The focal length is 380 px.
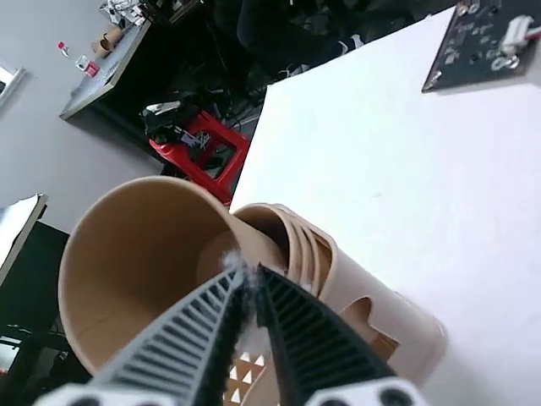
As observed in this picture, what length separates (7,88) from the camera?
71.50 inches

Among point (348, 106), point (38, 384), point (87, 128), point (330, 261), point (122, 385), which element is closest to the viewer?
point (122, 385)

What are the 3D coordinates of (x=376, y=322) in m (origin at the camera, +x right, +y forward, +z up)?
(0.061, 0.222, -0.069)

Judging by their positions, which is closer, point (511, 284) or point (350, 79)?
point (511, 284)

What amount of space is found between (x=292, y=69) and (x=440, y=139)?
5.361 ft

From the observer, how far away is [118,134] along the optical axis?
220.2cm

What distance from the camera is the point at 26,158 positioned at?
185.8cm

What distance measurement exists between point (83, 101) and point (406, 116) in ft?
5.87

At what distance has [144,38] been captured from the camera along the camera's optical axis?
6.444 ft

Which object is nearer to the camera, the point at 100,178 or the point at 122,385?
the point at 122,385

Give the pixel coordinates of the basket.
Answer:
[380,314]

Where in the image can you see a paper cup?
[136, 271]

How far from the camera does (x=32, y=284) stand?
63.41 inches

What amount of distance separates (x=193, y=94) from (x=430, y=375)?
5.349 ft

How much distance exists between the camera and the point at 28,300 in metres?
1.60

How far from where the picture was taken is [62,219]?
1.96 metres

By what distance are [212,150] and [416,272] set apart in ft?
6.21

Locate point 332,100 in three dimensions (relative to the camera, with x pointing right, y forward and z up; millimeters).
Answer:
(82, 512, 139)

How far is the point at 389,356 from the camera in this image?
24.2 cm
